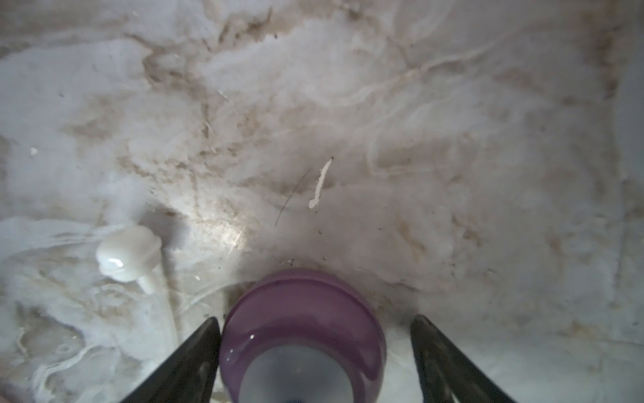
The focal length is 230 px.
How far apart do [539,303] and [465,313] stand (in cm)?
2.9

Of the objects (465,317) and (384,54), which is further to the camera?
(465,317)

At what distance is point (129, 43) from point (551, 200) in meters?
0.15

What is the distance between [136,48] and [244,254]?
0.08 meters

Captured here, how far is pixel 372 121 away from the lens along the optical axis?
77 mm

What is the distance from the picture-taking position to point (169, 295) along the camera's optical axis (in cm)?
10.0

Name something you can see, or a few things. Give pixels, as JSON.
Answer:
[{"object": "translucent purple teat ring", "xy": [303, 324]}]

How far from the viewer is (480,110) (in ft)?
0.24

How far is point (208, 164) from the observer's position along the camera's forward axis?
3.31 inches

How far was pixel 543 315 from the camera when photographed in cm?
9.2

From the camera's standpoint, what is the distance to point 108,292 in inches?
4.01

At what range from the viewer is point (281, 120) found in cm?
7.9

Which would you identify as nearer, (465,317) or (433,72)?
(433,72)

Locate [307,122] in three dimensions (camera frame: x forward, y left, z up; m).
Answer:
(0.078, 0.003, 0.025)

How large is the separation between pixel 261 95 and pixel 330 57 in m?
0.03

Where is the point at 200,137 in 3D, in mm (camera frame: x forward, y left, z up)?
(82, 42, 21)

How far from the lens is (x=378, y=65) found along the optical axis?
2.86 inches
